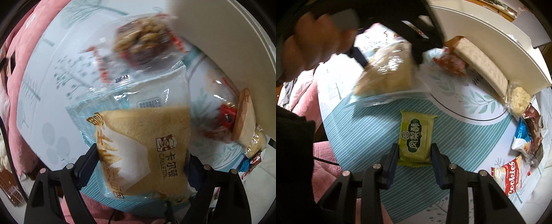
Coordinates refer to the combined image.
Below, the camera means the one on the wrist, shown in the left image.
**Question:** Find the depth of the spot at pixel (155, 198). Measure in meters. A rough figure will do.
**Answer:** 0.07 meters

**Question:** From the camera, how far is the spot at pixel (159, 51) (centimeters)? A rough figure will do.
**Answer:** 7 centimeters

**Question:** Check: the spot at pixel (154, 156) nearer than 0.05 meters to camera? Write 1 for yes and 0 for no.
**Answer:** 0

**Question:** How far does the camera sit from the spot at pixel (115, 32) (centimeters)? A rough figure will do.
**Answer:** 7 centimeters

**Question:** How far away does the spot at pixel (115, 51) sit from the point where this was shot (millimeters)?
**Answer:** 73 millimeters

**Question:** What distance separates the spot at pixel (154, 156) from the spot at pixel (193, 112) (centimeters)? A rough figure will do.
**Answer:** 5 centimeters

